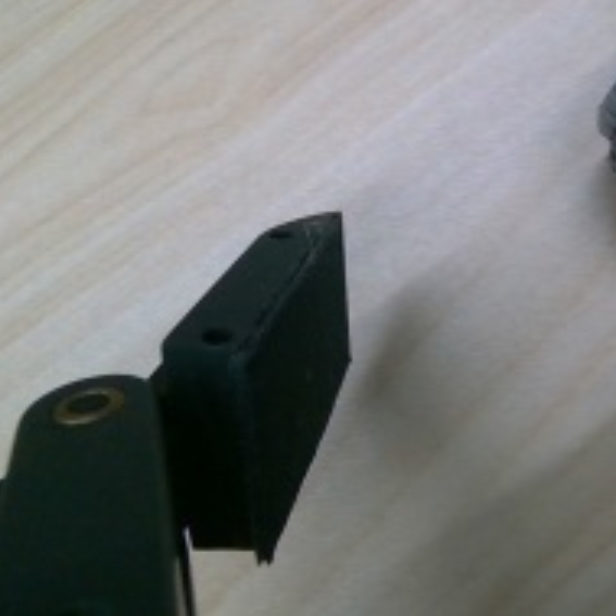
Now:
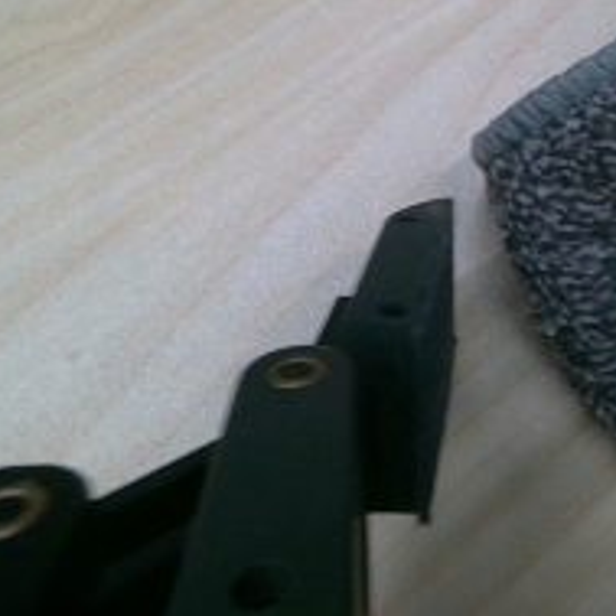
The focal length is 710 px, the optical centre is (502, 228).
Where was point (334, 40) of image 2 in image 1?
[475, 126]
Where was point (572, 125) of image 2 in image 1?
moved
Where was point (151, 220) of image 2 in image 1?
hidden
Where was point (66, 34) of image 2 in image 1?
[196, 122]
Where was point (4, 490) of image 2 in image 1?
on the gripper
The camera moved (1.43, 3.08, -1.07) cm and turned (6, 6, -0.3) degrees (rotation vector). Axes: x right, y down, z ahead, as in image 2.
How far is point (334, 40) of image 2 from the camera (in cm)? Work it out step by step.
Same point in image 1: (475, 126)
Lens distortion: small
With the camera's turn undone = (475, 126) rotated by (-6, -6, 0.3) degrees = (401, 200)
Disparity in y = 200 − 40 = 160 px
Pixels from centre = 200 − 228 = -28 px
Depth = (focal length × move down − pixels from centre × move ahead) ÷ disparity = (710 × 3.08 − (-28) × (-1.07)) ÷ 160 = (2186.8 − 29.96) ÷ 160 = 2156.84 ÷ 160 = 13.5 cm
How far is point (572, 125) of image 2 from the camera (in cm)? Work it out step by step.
Same point in image 1: it moved, so can't triangulate
Depth ≈ 10.6 cm
